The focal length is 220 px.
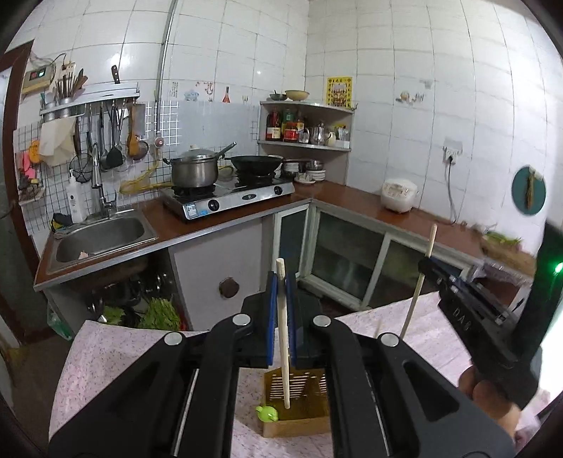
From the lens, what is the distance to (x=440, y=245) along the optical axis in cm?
88.5

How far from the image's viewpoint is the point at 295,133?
5.073 ft

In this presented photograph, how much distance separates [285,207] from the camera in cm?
122.5

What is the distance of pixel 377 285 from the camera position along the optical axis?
121.6cm

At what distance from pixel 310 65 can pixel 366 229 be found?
1625 mm

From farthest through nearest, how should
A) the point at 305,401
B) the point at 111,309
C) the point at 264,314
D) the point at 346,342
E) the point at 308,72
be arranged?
the point at 308,72, the point at 111,309, the point at 305,401, the point at 264,314, the point at 346,342

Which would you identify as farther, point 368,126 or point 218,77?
point 368,126

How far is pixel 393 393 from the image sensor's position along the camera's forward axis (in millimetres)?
46

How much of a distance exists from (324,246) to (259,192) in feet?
2.012

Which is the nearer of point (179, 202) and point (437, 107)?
point (179, 202)

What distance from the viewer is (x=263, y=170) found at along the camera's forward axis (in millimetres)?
1257

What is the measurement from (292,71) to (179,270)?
1.847 meters

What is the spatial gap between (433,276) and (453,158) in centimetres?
152.3

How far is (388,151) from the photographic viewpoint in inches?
57.67

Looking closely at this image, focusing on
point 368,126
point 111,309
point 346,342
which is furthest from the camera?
point 368,126

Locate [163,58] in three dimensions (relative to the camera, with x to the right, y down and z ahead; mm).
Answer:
(-680, -973, 827)

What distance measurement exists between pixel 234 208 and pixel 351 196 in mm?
862

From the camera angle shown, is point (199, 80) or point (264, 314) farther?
point (199, 80)

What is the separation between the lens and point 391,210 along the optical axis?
1304 millimetres

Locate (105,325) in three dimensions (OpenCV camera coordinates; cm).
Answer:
(-42.9, 23.8, 36.4)

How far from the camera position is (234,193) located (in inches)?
41.48

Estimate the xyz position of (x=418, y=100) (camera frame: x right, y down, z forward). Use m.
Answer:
(1.004, -0.932, 1.156)

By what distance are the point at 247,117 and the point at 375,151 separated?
3.368 ft
